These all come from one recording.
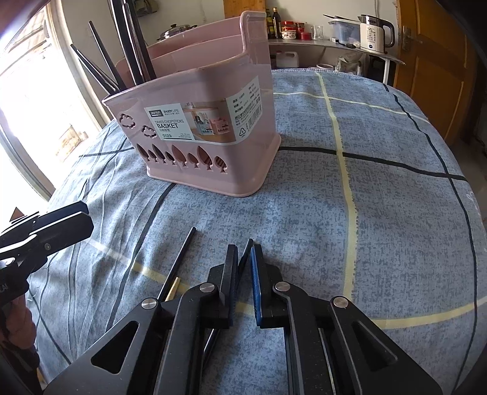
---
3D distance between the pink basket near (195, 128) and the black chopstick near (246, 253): 9.4 cm
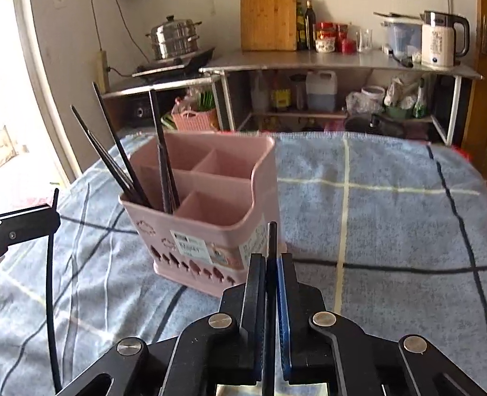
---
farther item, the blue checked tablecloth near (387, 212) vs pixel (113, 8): pixel (113, 8)
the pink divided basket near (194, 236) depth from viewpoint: 24.9 cm
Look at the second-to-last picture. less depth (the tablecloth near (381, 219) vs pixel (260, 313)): pixel (260, 313)
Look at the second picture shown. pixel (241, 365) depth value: 6.6 cm
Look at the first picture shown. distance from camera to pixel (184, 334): 5.1 cm
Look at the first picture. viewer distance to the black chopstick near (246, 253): 12.7 cm
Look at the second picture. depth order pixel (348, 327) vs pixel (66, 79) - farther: pixel (66, 79)
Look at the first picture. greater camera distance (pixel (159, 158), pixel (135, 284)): pixel (159, 158)
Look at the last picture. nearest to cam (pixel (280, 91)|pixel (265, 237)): pixel (265, 237)
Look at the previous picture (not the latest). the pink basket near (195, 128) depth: 11.7 cm
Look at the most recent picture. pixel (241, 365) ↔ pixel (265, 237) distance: 21.2 cm
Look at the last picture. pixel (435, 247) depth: 28.7 cm
